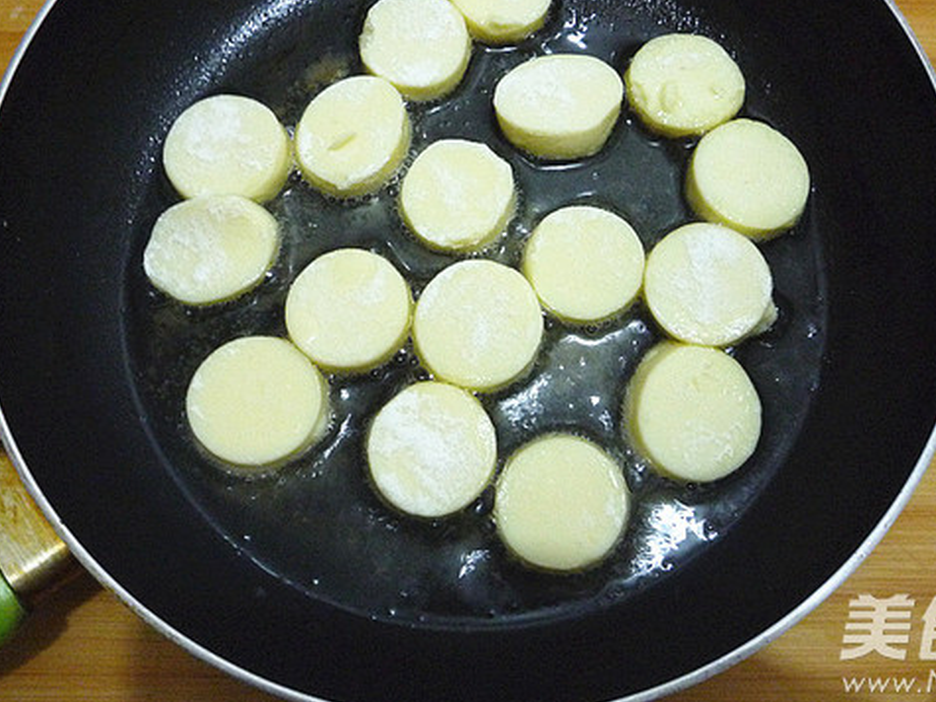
Operator: please estimate depth for the gold band on handle near (10, 523)
I need it in inches.
Robot: 10.9 inches
Operator: depth from camera for the round tofu slice near (257, 401)
I need it in inches.
Robot: 12.1 inches
Operator: Estimate the real-world distance between the round tofu slice near (257, 401) and the spot at pixel (209, 576). I need it in inches.
Robot: 1.8 inches
Operator: Has the spot at pixel (680, 495) got more than 20 inches of space between it and the camera?
Robot: No
Operator: Distance of the spot at pixel (194, 249) from the lens in inches?
Robot: 12.7 inches
Operator: From the camera, how far is the spot at pixel (209, 576) in inches?
Robot: 11.8 inches
Operator: Checking: how far is the spot at pixel (261, 139) from my camera right now in inches?
Robot: 13.2 inches
